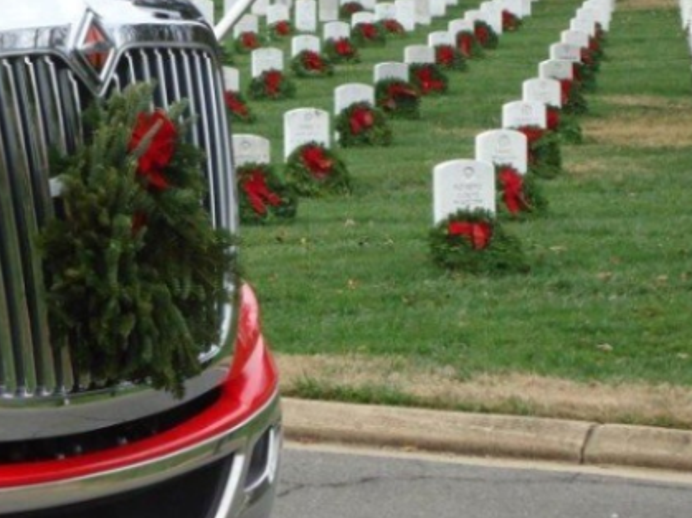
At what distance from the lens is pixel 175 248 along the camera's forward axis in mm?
4329

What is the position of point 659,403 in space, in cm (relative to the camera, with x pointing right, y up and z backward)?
(128, -59, -825)

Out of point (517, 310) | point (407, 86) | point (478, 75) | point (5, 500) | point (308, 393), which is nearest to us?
point (5, 500)

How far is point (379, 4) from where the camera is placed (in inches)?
1341

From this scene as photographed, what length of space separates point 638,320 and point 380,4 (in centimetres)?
2436

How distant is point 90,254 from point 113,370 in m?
0.29

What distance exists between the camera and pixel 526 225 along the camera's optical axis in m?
13.2

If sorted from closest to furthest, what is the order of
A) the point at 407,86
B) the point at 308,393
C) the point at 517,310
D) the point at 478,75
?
the point at 308,393 → the point at 517,310 → the point at 407,86 → the point at 478,75

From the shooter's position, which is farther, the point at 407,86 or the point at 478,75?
the point at 478,75

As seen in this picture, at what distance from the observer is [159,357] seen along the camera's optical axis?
14.1 feet

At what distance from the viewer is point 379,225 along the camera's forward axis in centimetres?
1346

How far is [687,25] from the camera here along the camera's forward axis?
1215 inches

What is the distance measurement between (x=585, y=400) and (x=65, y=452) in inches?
171

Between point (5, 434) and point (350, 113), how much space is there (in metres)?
14.5

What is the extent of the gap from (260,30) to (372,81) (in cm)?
796

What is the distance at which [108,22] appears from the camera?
4.36m

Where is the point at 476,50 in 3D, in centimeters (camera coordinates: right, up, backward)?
(179, 287, -2773)

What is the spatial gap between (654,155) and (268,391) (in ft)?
43.4

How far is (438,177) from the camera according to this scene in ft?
39.1

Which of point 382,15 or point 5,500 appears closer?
point 5,500

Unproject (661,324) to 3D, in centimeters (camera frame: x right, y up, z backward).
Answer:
(153, -32, -982)

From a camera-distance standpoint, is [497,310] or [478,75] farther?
[478,75]

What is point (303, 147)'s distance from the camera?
15.3m
